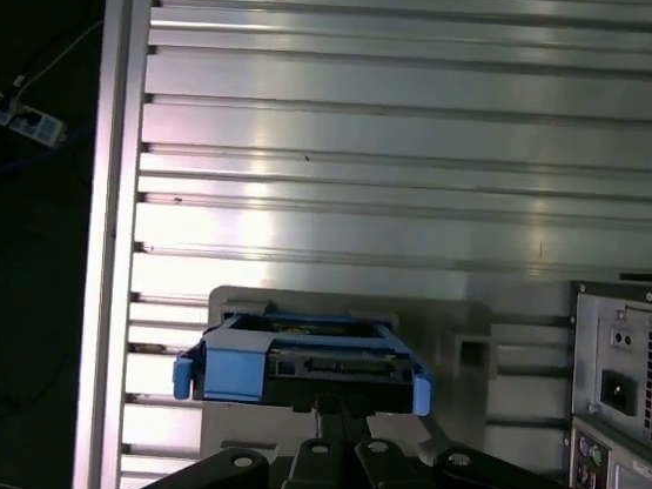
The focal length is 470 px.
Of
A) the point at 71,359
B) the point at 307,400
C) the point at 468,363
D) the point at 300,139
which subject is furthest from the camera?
the point at 71,359

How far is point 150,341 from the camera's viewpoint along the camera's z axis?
364 mm

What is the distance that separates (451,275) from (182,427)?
0.242m

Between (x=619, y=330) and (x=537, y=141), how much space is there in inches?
6.00

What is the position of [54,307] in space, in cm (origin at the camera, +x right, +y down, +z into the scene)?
(-70.1, 16.2, 117.5)

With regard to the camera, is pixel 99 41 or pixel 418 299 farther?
pixel 99 41

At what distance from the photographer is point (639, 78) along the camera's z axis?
0.372 metres

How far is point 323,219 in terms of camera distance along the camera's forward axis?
0.367m

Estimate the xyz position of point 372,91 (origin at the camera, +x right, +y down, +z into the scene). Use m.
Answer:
(0.037, -0.122, 0.370)

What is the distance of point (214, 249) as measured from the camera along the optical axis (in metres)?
0.367

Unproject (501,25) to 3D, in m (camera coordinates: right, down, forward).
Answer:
(0.140, -0.175, 0.372)

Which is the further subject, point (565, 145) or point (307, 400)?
point (565, 145)

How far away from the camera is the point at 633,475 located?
290 mm

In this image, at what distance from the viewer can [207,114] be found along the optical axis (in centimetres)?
36.8

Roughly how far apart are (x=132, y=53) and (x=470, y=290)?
33.0 cm

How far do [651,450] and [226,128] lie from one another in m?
0.364

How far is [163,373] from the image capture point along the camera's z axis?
364 mm

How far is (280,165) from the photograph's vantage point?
1.208 ft

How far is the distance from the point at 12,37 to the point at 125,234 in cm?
118.5

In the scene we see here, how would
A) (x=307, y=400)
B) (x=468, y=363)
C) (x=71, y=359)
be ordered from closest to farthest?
(x=307, y=400) → (x=468, y=363) → (x=71, y=359)

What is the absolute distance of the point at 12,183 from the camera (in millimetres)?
1171

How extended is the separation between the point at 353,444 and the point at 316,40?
1.079 ft

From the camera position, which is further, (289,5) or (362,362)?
(289,5)
